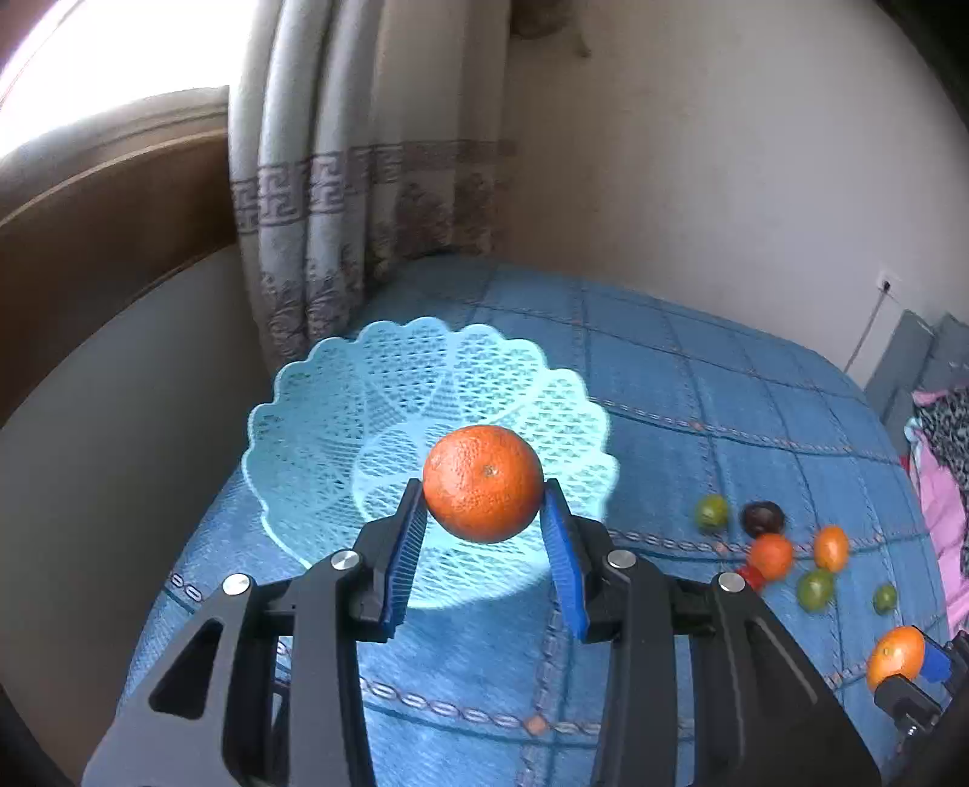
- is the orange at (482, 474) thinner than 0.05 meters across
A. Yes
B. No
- A
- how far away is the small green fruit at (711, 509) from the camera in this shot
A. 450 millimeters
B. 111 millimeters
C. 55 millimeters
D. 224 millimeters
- D
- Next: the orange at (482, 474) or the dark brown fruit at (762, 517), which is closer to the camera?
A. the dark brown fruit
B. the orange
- B
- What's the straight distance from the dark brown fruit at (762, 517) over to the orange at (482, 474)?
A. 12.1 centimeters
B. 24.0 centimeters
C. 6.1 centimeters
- B
